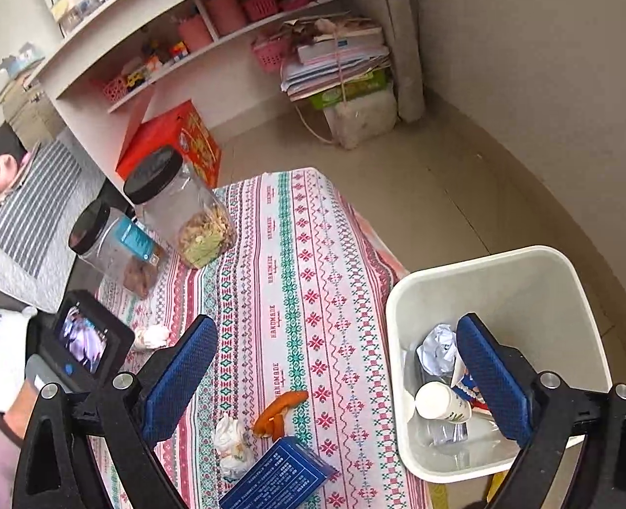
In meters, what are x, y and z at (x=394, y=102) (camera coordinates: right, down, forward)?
(0.239, -0.456, 0.800)

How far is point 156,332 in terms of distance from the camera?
0.378 metres

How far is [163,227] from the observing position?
0.379 meters

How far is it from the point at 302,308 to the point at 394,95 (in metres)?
0.750

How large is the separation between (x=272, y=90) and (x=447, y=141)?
74.2cm

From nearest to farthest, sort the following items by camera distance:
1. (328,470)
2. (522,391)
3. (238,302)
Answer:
(522,391)
(328,470)
(238,302)

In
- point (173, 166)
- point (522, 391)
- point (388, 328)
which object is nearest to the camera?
point (522, 391)

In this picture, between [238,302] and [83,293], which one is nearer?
[83,293]

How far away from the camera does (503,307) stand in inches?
13.95

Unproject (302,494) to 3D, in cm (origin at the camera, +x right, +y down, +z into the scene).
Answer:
(-1.4, 20.4, 19.6)

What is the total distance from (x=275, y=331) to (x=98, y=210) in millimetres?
310

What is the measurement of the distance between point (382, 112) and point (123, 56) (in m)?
0.984

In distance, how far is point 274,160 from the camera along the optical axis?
1010 mm

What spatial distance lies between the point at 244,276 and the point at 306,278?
8.9cm

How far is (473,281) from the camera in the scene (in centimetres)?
31.4

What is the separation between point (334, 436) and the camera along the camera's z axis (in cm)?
25.3

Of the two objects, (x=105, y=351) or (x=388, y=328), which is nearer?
(x=105, y=351)

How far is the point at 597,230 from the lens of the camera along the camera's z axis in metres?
0.365

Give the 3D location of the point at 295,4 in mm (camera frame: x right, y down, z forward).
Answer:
(-75, -773, 703)

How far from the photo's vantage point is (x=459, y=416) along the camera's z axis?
35.9 centimetres

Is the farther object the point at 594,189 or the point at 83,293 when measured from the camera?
the point at 594,189

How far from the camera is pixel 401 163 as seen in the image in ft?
2.614

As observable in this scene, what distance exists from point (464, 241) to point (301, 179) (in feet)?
1.252
